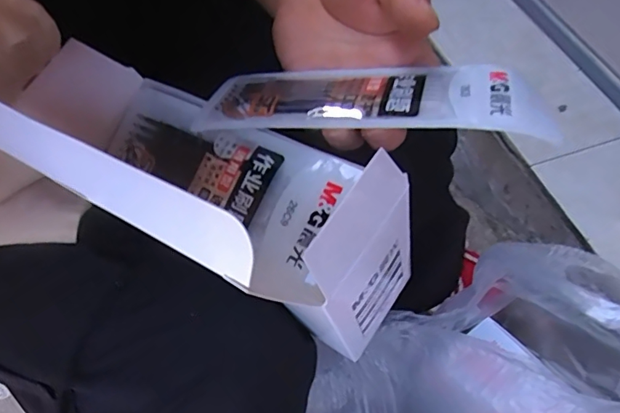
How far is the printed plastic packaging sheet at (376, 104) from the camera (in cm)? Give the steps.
Edges: (202, 109), (554, 120)
True size ≈ 17.3 cm
Apparent size = √((554 − 202)² + (120 − 109)²) = 352 px
Focal length ≈ 480 px
Depth = focal length × true size / apparent size = 480 × 17.3 / 352 = 23.6 cm
